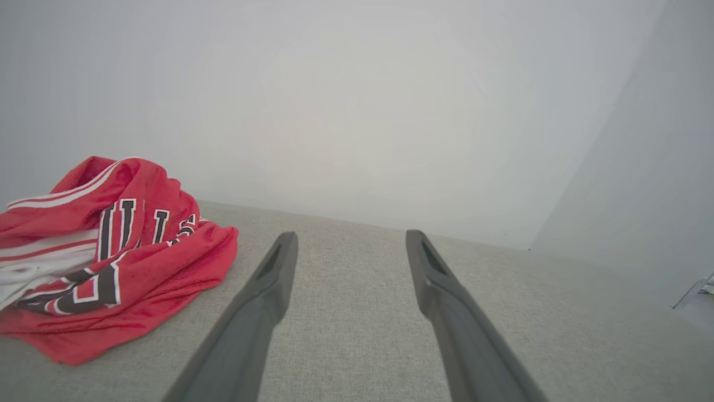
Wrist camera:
1. am i right that point [265, 271] is further from camera than point [337, 77]
no
2. am i right that point [442, 314] is further from camera than point [439, 86]
no
3. depth from camera for point [371, 74]
Use centimetres. Digits only.
51.6
4. Next, the distance between point [371, 74] and point [337, 77]. Use centimetres. Digits only.
6.3
